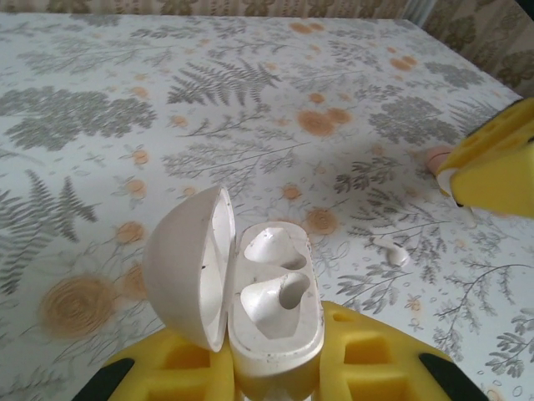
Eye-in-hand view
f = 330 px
the charging case width: 4.1 centimetres.
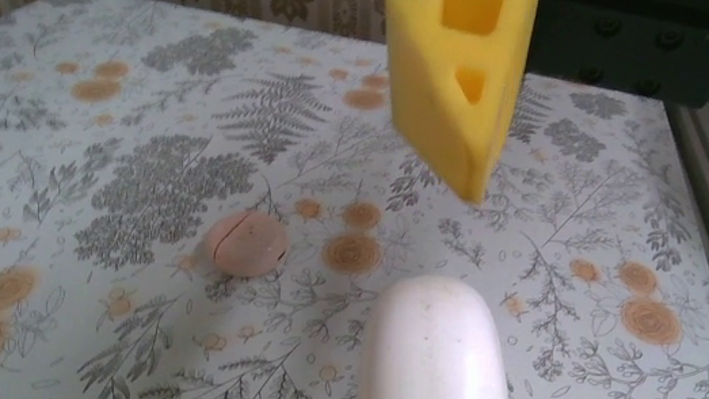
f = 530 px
the small pink rounded puck width: 4.6 centimetres.
